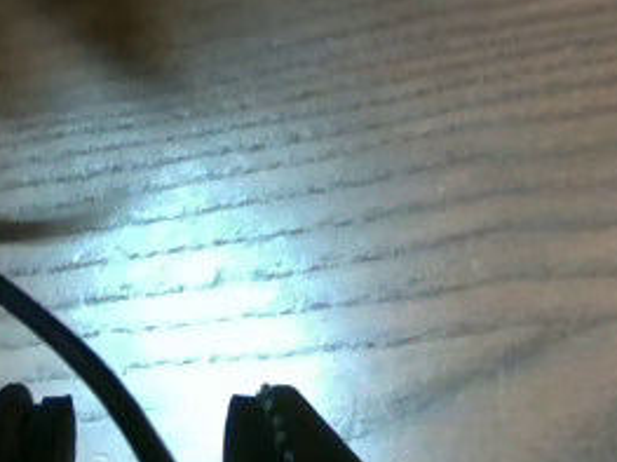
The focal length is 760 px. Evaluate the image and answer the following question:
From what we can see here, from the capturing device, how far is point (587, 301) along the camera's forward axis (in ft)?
0.568

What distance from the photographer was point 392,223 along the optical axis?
15.3 centimetres

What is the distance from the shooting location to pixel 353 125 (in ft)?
0.465

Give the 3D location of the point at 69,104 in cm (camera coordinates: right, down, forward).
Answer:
(-4.1, -2.2, 12.6)

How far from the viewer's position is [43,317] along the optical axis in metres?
0.142

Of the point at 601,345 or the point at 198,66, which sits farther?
the point at 601,345

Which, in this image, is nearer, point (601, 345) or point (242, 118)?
point (242, 118)

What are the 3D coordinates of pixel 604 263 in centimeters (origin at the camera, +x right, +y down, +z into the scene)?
(5.8, 0.6, 17.0)

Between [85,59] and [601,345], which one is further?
[601,345]

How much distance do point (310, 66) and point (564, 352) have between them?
0.086 m

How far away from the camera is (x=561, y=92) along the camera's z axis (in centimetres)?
15.0

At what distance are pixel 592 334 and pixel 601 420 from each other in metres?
0.024

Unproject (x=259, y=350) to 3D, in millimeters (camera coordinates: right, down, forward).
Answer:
(-11, 24, 158)

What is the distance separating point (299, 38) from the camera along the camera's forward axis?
0.132 meters

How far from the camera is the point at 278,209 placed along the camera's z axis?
145mm

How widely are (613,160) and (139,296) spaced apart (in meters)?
0.095

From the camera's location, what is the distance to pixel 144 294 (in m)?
0.146

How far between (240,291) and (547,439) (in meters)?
0.082

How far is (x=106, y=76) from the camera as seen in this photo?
0.126m

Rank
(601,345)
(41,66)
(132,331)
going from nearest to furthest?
(41,66) → (132,331) → (601,345)

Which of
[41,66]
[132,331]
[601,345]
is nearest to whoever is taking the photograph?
[41,66]

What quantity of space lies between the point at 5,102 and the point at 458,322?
10.1cm

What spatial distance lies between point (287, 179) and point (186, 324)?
0.035 m
